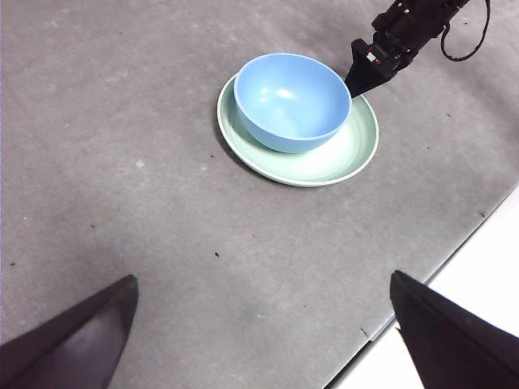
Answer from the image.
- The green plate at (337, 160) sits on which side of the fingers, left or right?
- right
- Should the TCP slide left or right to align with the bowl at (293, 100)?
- right
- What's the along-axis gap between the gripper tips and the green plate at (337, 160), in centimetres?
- around 33.5 centimetres
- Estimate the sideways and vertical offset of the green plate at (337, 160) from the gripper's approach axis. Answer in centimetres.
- right by 8.8 centimetres and down by 4.8 centimetres
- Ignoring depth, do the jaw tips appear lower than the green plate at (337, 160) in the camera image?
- yes
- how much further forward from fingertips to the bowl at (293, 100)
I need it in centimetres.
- around 38.2 centimetres
